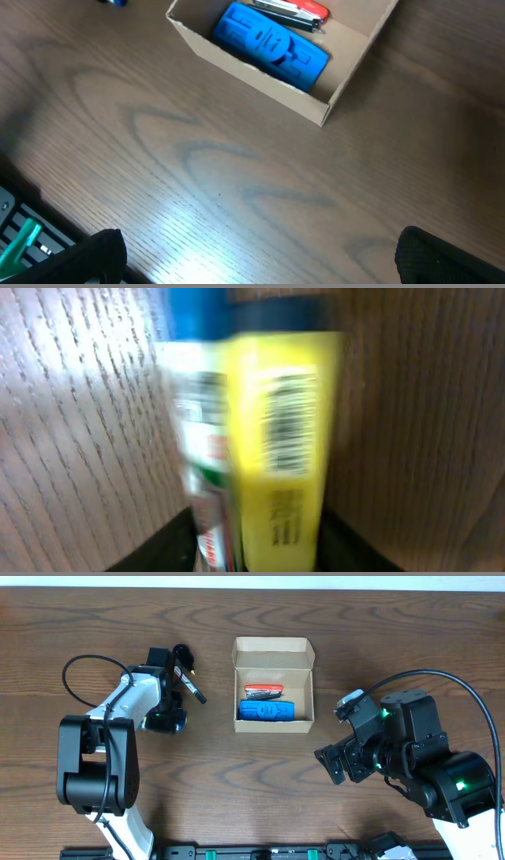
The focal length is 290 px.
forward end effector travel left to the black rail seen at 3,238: 8 in.
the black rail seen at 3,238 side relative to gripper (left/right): Left.
